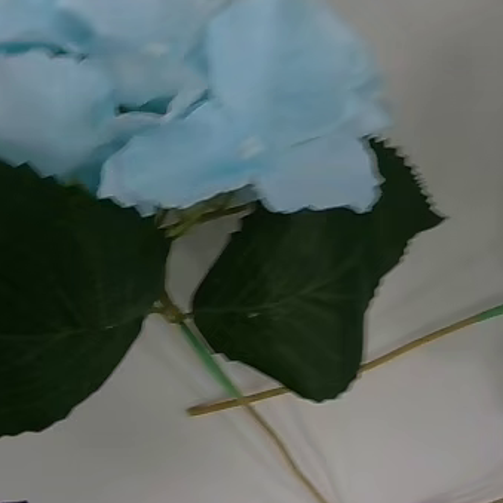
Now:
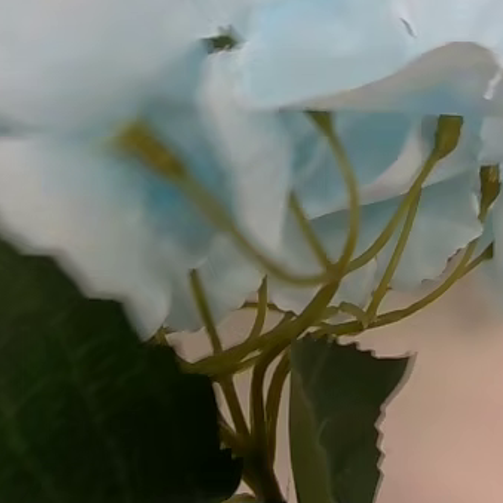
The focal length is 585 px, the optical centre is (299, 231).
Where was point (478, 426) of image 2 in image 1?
hidden
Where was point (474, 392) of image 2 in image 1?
hidden
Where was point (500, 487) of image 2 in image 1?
hidden
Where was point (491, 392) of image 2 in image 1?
hidden
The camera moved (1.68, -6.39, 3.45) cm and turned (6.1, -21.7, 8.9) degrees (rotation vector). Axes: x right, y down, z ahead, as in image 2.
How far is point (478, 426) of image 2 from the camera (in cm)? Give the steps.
Same point in image 1: hidden, so can't triangulate
Depth ≈ 17.6 cm
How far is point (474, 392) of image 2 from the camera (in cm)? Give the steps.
Same point in image 1: hidden, so can't triangulate
Depth ≈ 17.3 cm
